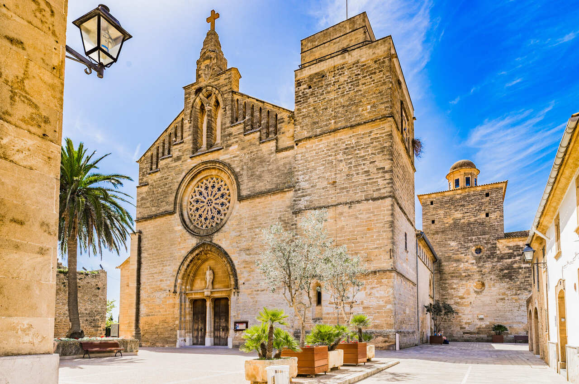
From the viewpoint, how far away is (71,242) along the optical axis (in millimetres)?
17984

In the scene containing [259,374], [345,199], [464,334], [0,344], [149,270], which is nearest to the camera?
[0,344]

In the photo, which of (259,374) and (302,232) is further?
(302,232)

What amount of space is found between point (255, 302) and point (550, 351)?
11116 mm

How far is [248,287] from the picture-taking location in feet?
67.1

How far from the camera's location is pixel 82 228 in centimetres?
1852

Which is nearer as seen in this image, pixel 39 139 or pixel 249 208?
pixel 39 139

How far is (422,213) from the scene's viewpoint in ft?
118

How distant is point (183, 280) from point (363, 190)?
32.3ft

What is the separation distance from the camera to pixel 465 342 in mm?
30609

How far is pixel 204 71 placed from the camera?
24969 millimetres

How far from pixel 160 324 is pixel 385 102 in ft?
47.6

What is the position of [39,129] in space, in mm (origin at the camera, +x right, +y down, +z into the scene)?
(-2066, -514, 3998)

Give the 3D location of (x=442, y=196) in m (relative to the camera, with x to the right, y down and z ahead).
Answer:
(11.16, 0.31, 35.25)

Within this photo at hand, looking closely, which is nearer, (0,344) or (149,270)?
(0,344)

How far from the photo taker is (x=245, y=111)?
74.8ft

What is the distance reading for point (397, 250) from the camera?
722 inches

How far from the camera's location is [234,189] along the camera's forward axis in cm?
2222

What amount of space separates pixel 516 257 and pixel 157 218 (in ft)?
73.6

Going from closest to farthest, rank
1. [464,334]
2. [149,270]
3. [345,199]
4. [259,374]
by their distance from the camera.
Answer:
1. [259,374]
2. [345,199]
3. [149,270]
4. [464,334]

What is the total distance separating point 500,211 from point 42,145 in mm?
33343

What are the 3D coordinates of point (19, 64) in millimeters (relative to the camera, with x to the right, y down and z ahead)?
(-2176, -1029, 3895)

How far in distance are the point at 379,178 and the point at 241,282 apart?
7358 millimetres
